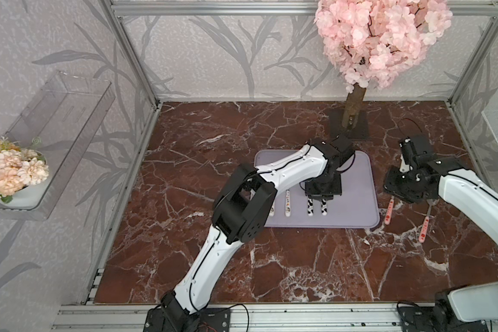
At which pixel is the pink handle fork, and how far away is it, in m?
(387, 221), 0.910 m
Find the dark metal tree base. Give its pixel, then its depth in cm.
(338, 131), 113.1 cm
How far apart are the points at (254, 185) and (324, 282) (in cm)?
38.5
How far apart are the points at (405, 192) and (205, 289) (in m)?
0.500
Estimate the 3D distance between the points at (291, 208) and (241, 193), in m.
0.341
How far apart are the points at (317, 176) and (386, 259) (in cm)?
34.2
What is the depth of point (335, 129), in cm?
114.1
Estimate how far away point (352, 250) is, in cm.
86.8
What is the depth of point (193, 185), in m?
1.002
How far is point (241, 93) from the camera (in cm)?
125.6
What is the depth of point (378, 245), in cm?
87.5
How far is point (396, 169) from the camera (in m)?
0.804
